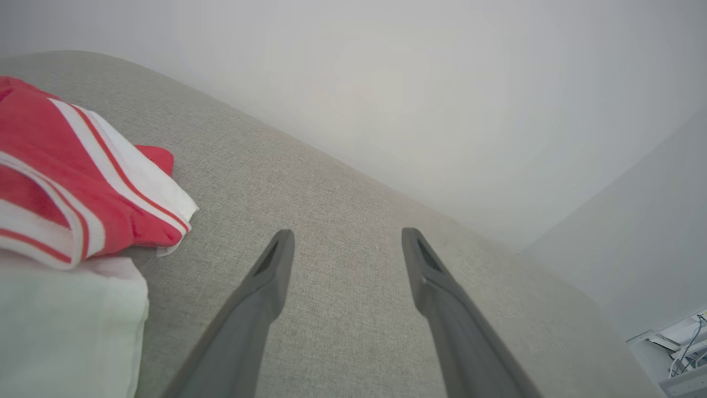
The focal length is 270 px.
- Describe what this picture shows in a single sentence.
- Two dark gripper fingers reach over a grey-beige surface with red and white striped fabric and a plain white cloth at the left, and pale walls behind.
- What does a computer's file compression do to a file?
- Reduces its storage size
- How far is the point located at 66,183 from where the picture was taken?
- Depth: 12.5 cm.
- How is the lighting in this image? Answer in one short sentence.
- The lighting is soft and even, with no harsh shadows.
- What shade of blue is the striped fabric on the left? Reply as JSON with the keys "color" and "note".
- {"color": "red and white", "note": "The striped fabric is not blue; it is red with white."}
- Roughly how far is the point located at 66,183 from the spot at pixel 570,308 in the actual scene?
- It's about 62.0 cm.
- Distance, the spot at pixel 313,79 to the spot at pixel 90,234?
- approx 40.9 cm
